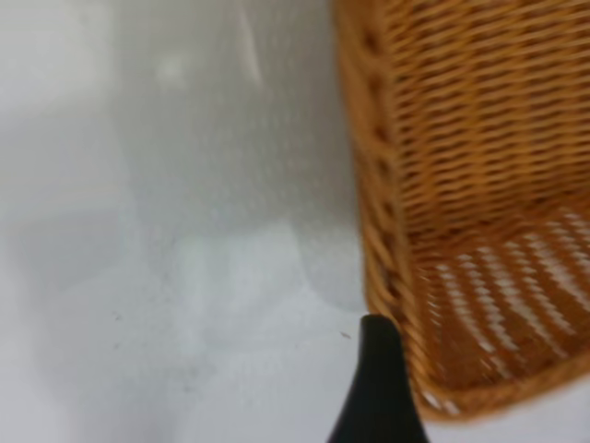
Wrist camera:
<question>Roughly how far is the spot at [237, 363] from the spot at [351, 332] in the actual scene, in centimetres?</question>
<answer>6.1 centimetres.</answer>
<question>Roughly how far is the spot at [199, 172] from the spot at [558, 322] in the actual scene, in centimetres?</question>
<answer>16.1 centimetres.</answer>
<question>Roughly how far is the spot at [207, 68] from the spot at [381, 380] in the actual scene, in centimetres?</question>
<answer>16.6 centimetres.</answer>
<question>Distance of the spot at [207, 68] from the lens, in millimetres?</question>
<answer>228 millimetres.</answer>
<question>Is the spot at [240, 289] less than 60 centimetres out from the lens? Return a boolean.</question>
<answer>True</answer>
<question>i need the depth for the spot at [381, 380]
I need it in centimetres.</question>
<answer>9.9 centimetres.</answer>
